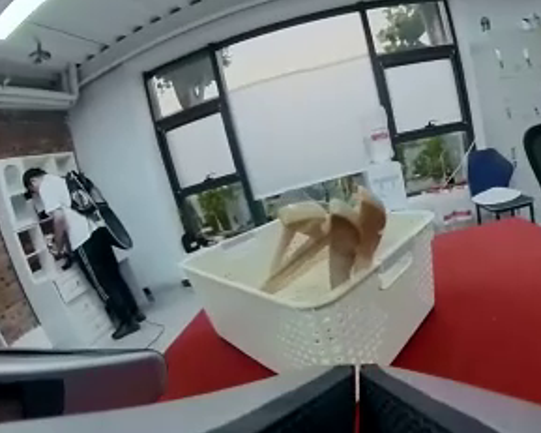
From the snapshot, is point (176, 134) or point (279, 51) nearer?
point (279, 51)

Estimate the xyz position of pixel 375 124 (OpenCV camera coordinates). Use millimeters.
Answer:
(879, -818, 2290)

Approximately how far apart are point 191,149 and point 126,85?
1.118 m

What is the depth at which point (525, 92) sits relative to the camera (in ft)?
5.522

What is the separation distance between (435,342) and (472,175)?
7.188 feet

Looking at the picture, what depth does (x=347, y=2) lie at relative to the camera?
256.2cm

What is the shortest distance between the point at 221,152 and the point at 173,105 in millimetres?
853

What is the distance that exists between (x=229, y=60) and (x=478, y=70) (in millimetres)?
2636

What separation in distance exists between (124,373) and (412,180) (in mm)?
3261

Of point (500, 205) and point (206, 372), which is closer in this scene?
point (206, 372)

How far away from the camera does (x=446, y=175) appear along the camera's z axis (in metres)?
2.767

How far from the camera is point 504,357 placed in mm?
221

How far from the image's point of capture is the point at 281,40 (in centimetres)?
290.7

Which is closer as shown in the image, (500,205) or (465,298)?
(465,298)

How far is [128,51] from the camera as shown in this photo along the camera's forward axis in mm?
3002

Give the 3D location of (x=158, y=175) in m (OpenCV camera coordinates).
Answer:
(-1.345, -0.483, 3.449)

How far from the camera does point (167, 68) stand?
10.819 ft

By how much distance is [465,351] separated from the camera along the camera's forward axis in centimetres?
25.9

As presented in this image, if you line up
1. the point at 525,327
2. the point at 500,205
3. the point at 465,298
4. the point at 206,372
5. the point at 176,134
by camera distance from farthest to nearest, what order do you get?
the point at 176,134, the point at 500,205, the point at 206,372, the point at 465,298, the point at 525,327

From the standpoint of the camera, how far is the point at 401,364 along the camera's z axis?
285 millimetres

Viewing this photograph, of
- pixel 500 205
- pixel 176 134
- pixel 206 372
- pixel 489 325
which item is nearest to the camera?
pixel 489 325

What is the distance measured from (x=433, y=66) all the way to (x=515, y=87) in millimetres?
1004

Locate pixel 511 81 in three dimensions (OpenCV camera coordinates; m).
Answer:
(1.971, -1.221, 1.708)
